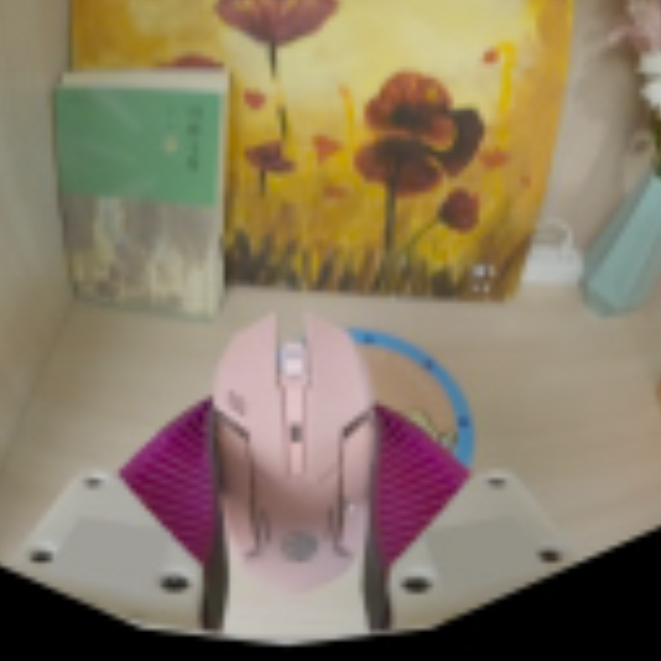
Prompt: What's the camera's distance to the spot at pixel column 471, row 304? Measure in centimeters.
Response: 52.6

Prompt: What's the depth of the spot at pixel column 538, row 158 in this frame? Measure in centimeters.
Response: 40.8

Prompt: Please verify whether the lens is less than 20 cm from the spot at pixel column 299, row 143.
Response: No

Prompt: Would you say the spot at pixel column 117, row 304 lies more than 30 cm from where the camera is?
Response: Yes

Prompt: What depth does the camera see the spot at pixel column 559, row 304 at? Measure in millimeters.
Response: 543

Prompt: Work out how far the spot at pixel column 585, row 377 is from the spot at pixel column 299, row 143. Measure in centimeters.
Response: 41.1

